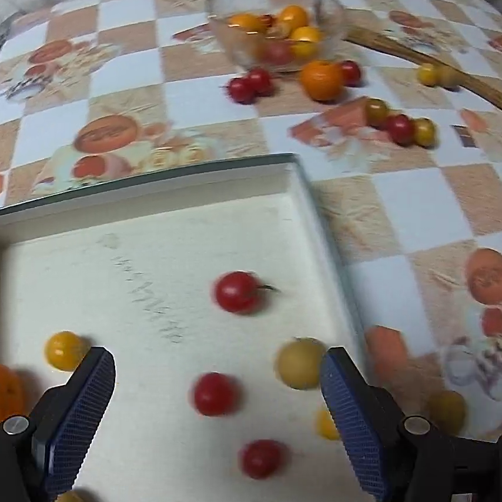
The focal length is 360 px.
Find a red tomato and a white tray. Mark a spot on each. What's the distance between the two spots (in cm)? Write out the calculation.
Red tomato: at (236, 291), depth ≈ 18.0 cm
White tray: at (149, 209), depth ≈ 22.0 cm
Gap in the image plane ≈ 6.9 cm
Depth gap = 22.0 − 18.0 = 4.0 cm
Total distance = √(gap in the image plane² + depth gap²) = √(6.9² + 4.0²) = 8.0 cm
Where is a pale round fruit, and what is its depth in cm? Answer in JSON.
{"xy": [299, 363], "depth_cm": 15.9}
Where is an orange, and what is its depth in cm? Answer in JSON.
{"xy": [323, 80], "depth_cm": 24.7}
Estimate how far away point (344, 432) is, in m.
0.089
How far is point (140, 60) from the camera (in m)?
0.300
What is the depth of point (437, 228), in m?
0.217
